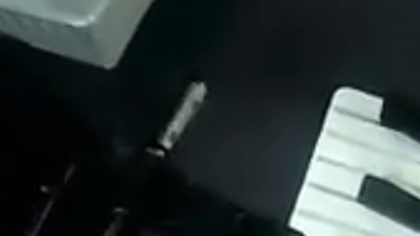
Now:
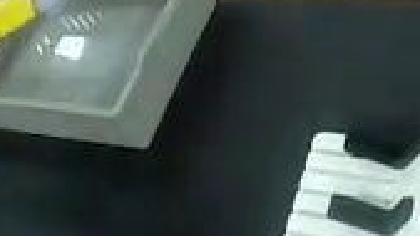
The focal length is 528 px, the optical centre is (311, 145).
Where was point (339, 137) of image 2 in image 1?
[372, 101]
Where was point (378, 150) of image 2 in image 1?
[418, 125]
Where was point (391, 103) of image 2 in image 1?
out of view
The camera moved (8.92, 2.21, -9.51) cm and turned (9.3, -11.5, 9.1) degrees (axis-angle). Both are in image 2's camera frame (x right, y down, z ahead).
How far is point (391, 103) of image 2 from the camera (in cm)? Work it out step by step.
In image 1: out of view, so can't triangulate
Depth by eye ≈ 47.6 cm
